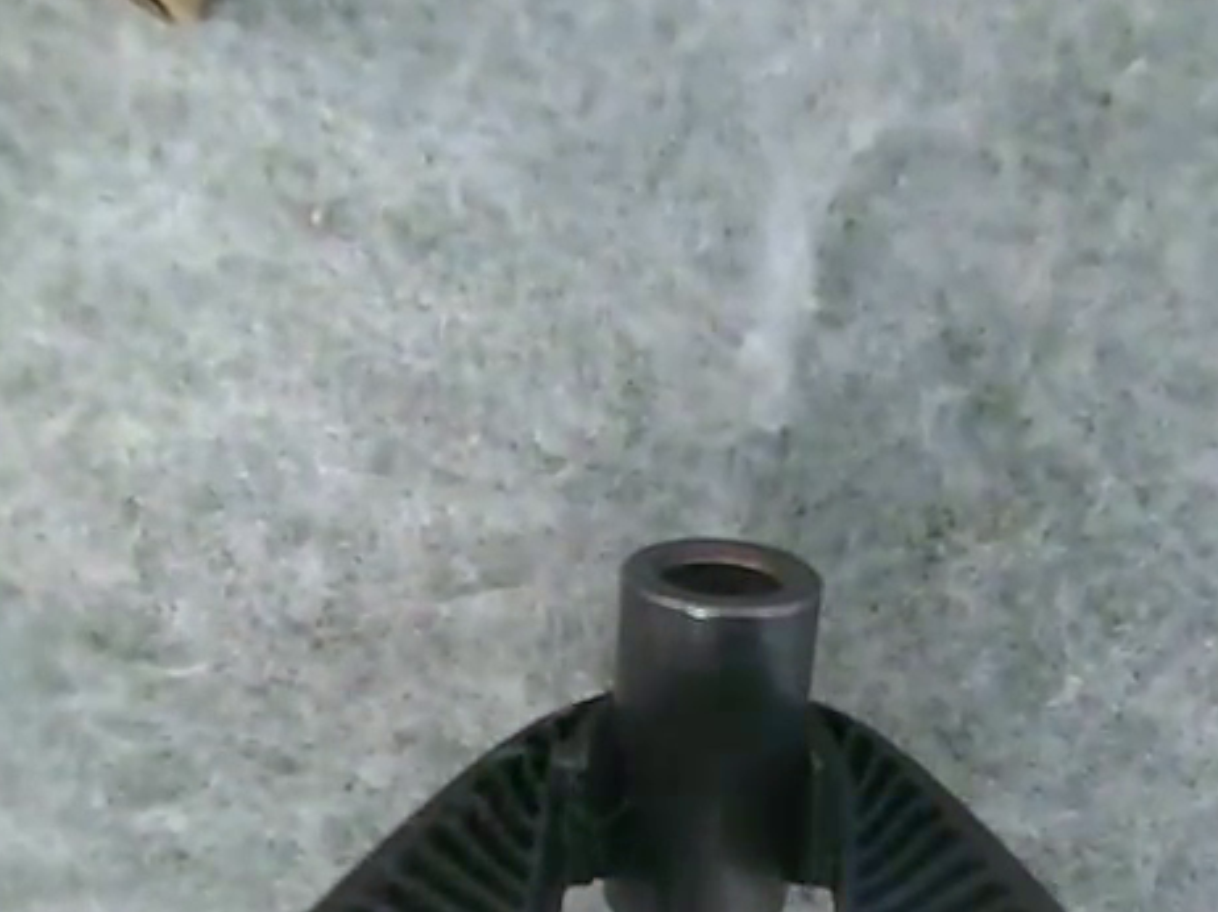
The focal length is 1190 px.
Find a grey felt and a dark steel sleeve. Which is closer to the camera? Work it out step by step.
Grey felt: at (1111, 280), depth ~ 14.3 cm
Dark steel sleeve: at (718, 615), depth ~ 10.9 cm
Depths: 10.9 < 14.3
Closer to the camera: dark steel sleeve
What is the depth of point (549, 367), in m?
0.139
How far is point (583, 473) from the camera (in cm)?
14.0
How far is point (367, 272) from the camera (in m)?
0.137
